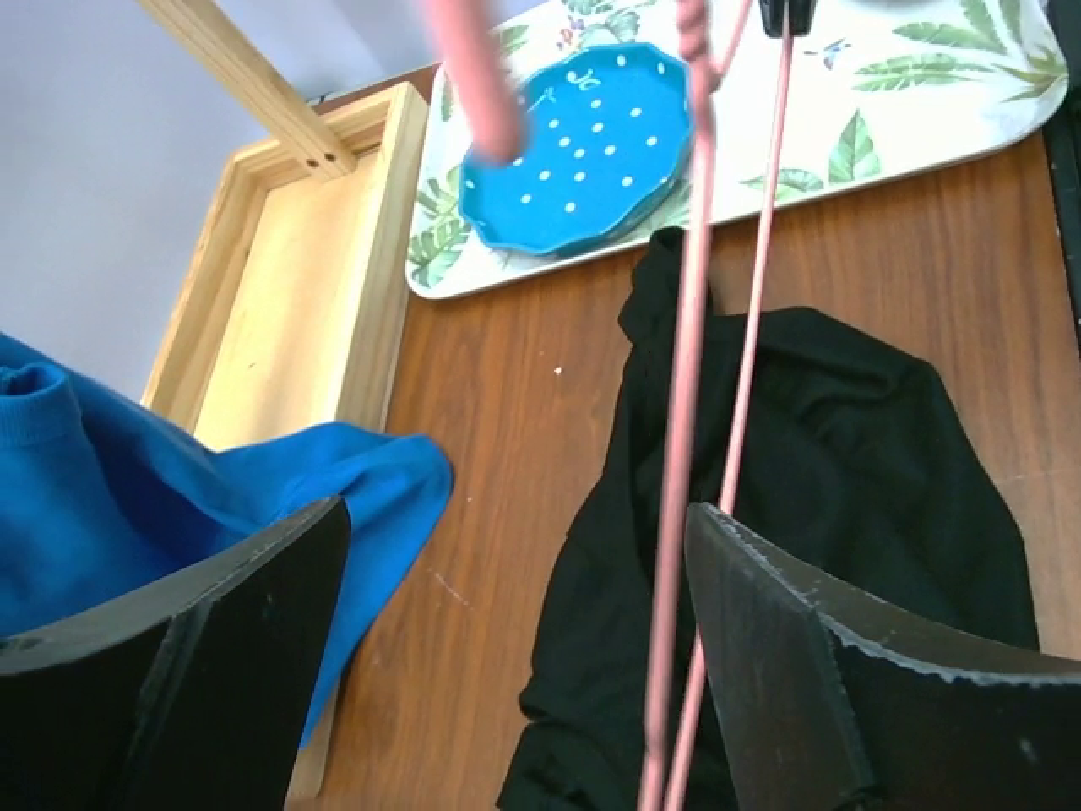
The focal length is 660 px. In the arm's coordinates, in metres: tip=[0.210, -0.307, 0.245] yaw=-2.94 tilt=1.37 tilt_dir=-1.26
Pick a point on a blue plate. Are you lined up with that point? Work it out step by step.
Blue plate: at (602, 161)
Spot straight below the gripper: (743, 654)
Gap right in the image ≈ -0.047 m
Gap up in the image ≈ 0.344 m
Image right, in the arm's axes = (cos(yaw), sin(yaw)) = (cos(-2.94), sin(-2.94)) = (-0.980, -0.200)
Image up, in the arm's axes = (-sin(yaw), cos(yaw)) = (0.200, -0.980)
Move = gap right × image right + gap up × image up = -0.047 × (-0.980, -0.200) + 0.344 × (0.200, -0.980) = (0.115, -0.328) m
New position = tip + move = (0.210, -0.307) + (0.115, -0.328) = (0.325, -0.635) m
Distance to move = √(0.115² + (-0.328)²) = 0.348 m
Lined up (within 0.02 m)? 0.348 ≥ 0.02, so no
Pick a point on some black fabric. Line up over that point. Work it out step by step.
Black fabric: at (865, 480)
Spot straight below the gripper: (743, 654)
Gap right in the image ≈ 0.074 m
Gap up in the image ≈ 0.071 m
Image right, in the arm's axes = (cos(yaw), sin(yaw)) = (cos(-2.94), sin(-2.94)) = (-0.980, -0.200)
Image up, in the arm's axes = (-sin(yaw), cos(yaw)) = (0.200, -0.980)
Move = gap right × image right + gap up × image up = 0.074 × (-0.980, -0.200) + 0.071 × (0.200, -0.980) = (-0.058, -0.084) m
New position = tip + move = (0.210, -0.307) + (-0.058, -0.084) = (0.152, -0.391) m
Distance to move = √((-0.058)² + (-0.084)²) = 0.102 m
Already lined up (within 0.02 m)? 0.102 ≥ 0.02, so no
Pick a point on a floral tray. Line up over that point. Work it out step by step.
Floral tray: at (906, 88)
Spot straight below the gripper: (743, 654)
Gap right in the image ≈ 0.153 m
Gap up in the image ≈ 0.326 m
Image right, in the arm's axes = (cos(yaw), sin(yaw)) = (cos(-2.94), sin(-2.94)) = (-0.980, -0.200)
Image up, in the arm's axes = (-sin(yaw), cos(yaw)) = (0.200, -0.980)
Move = gap right × image right + gap up × image up = 0.153 × (-0.980, -0.200) + 0.326 × (0.200, -0.980) = (-0.085, -0.350) m
New position = tip + move = (0.210, -0.307) + (-0.085, -0.350) = (0.125, -0.657) m
Distance to move = √((-0.085)² + (-0.350)²) = 0.360 m
Already lined up (within 0.02 m)? 0.360 ≥ 0.02, so no
